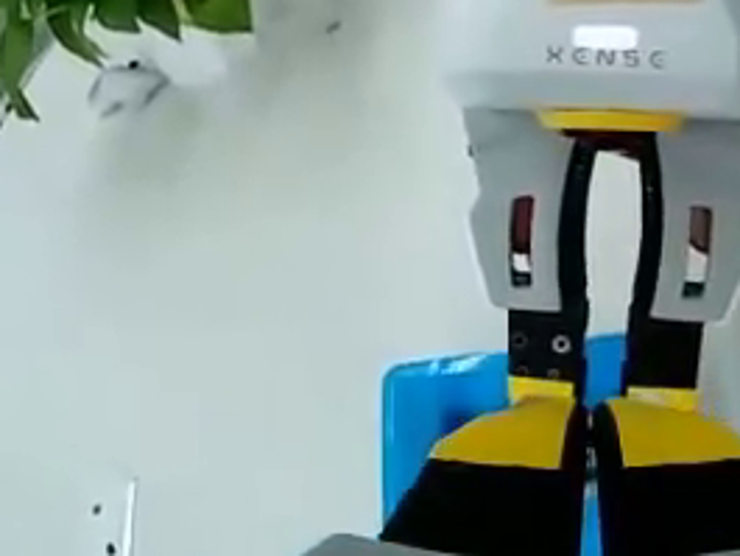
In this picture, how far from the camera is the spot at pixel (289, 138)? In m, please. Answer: Around 0.475 metres
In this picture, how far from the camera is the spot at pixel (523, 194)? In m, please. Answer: Around 0.159 metres
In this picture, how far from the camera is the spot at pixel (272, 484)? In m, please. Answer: Around 0.331 metres
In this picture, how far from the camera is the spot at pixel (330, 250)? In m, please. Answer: Around 0.395 metres
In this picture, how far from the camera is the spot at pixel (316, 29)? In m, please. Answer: Around 0.548 metres
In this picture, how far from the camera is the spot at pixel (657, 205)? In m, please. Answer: Around 0.147 metres
